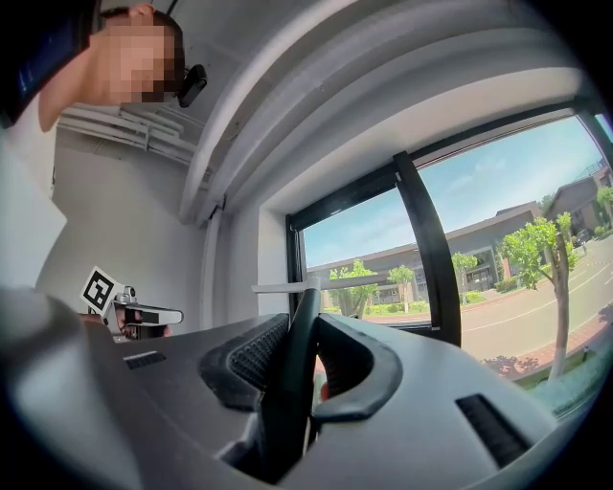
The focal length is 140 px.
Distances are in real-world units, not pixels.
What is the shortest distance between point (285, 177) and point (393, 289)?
0.92 metres

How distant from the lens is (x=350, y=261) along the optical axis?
0.92 metres

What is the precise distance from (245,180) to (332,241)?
0.87 m

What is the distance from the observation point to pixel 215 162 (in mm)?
1638

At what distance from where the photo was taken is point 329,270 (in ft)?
3.33

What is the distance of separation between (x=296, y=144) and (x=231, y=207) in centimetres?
96.2

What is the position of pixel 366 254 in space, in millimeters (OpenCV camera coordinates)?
(388, 72, 845)

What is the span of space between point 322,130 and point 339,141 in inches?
7.24

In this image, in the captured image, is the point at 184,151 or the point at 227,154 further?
the point at 184,151

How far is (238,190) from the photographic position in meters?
1.20

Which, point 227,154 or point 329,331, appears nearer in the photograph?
point 329,331

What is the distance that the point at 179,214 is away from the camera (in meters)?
1.36

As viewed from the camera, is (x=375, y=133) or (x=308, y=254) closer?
(x=375, y=133)

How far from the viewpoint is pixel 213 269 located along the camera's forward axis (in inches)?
49.22

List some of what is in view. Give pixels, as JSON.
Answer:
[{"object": "handle", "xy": [291, 372]}, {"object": "blade", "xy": [285, 286]}]

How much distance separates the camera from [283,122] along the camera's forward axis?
0.71 m

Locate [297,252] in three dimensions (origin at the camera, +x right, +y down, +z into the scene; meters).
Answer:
(-0.045, 0.077, 1.121)

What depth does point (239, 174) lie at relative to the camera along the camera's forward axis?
1.12m
